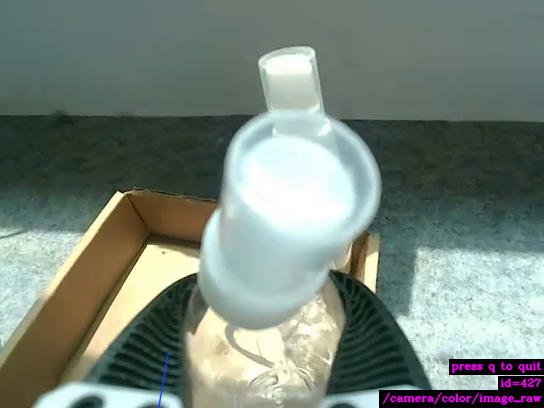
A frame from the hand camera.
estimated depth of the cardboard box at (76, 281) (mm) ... 198
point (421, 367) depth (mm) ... 84
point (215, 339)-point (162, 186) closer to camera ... point (215, 339)
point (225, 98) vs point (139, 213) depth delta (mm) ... 83
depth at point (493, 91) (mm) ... 293
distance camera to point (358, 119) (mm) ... 323
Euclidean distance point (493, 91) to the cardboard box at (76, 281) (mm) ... 310
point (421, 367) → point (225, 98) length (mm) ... 280
